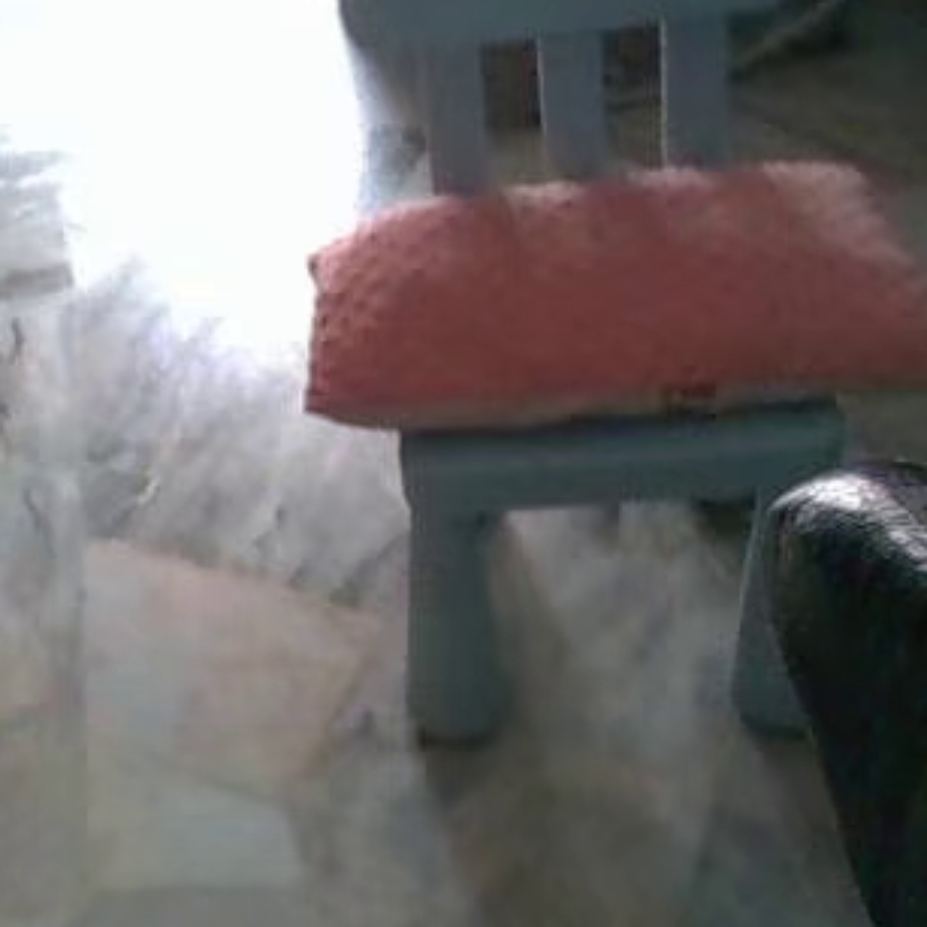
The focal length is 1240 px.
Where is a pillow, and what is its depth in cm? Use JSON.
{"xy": [659, 288], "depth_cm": 80.9}
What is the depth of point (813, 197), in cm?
86.7
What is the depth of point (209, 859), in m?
0.945
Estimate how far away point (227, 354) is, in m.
1.449
